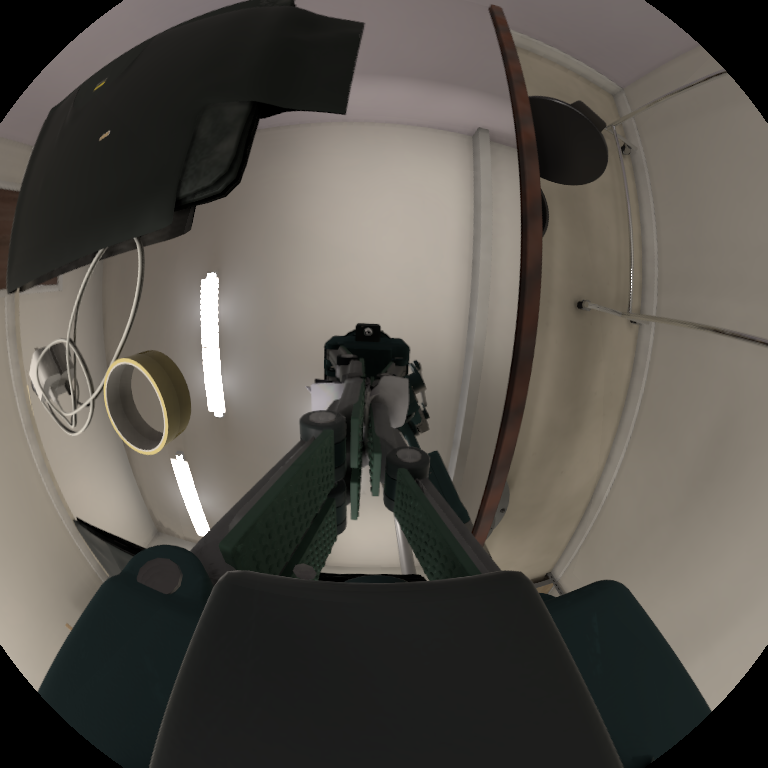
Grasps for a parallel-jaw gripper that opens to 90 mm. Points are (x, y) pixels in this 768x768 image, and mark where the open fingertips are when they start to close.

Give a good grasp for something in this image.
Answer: [[154, 428], [169, 457]]

